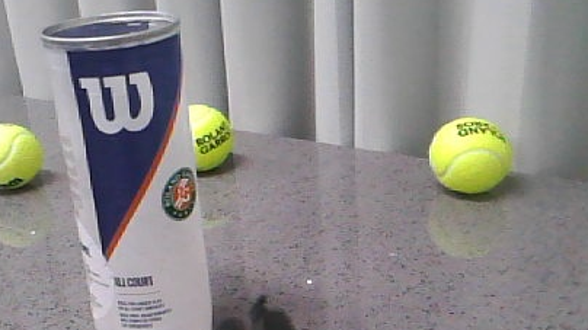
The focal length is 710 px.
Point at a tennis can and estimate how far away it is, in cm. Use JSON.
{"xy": [117, 69], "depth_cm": 34.5}
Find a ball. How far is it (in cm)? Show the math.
Pixel: (469, 151)
Opposite edges: (428, 155), (511, 155)
Span in pixels = 511 - 428 = 83 px
True span ≈ 6.8 cm
Distance from the camera = focal length × true span / span in pixels = 710 × 6.8 / 83 = 58.2 cm
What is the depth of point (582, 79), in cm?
63.2
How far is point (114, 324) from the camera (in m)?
0.414
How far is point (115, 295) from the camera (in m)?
0.403
